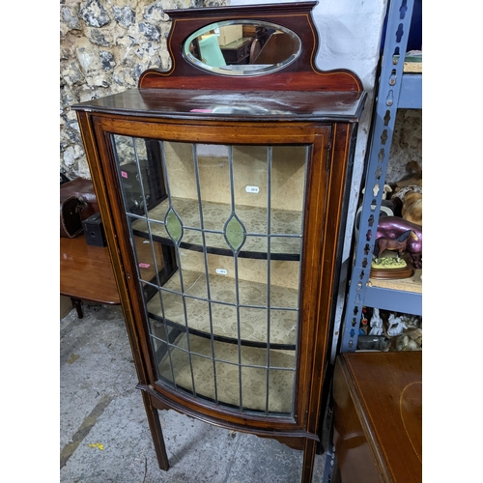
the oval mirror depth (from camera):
124 cm
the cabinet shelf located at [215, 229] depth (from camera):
113 cm
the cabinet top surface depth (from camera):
105 cm
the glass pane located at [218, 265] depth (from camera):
120 cm
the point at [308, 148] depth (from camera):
97 cm
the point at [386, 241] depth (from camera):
120 cm
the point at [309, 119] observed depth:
93 cm
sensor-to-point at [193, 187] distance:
109 cm
